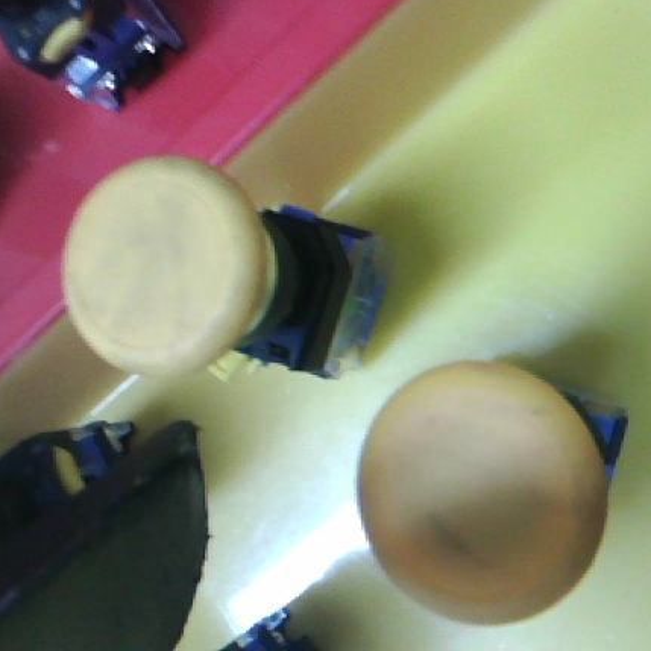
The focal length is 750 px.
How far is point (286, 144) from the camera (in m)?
0.184
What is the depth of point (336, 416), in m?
0.195
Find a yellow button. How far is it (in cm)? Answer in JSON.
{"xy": [170, 272], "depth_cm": 12.6}
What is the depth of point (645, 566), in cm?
17.1
